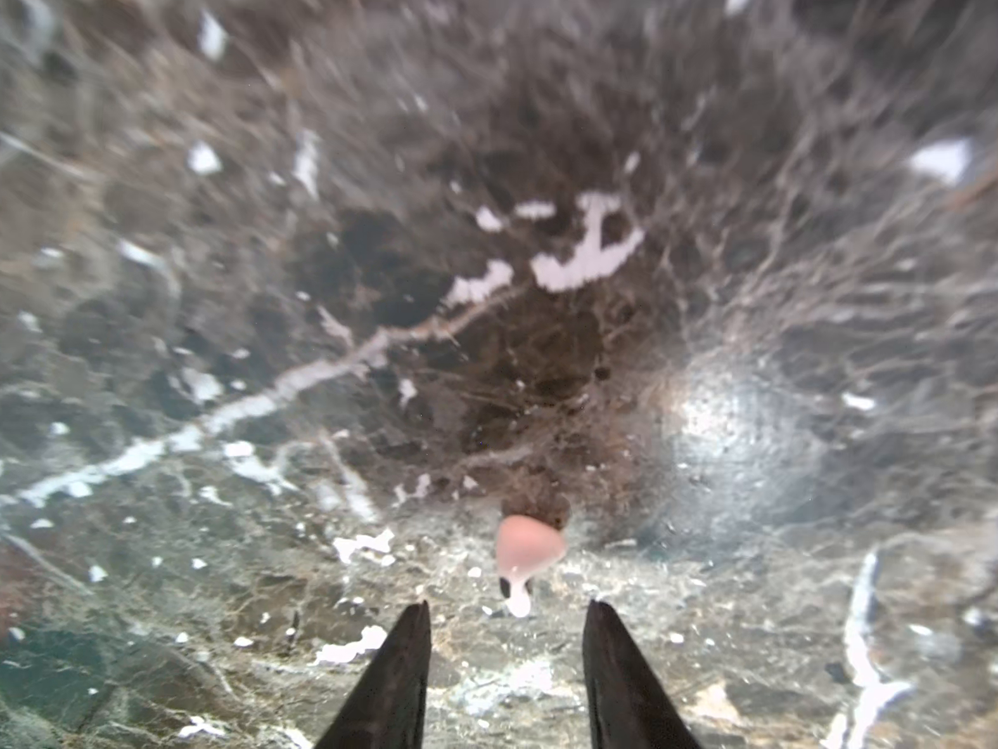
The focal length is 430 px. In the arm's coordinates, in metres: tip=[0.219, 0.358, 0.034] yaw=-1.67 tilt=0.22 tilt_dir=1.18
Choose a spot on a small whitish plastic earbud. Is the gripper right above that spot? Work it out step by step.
Small whitish plastic earbud: pixel (531, 547)
Where the gripper would land: (514, 558)
Offset right in the picture ≈ 0.004 m
Offset up in the picture ≈ 0.004 m
Picture right, in the arm's axes = (cos(yaw), sin(yaw)) = (cos(-1.67), sin(-1.67)) = (-0.099, -0.995)
Picture up, in the arm's axes = (-sin(yaw), cos(yaw)) = (0.995, -0.099)
Move = offset right × picture right + offset up × picture up = 0.004 × (-0.099, -0.995) + 0.004 × (0.995, -0.099) = (0.004, -0.004) m
New position = tip + move = (0.219, 0.358) + (0.004, -0.004) = (0.223, 0.354) m
Distance to move = √(0.004² + (-0.004)²) = 0.006 m
Lined up (within 0.02 m)? 0.006 < 0.02, so yes
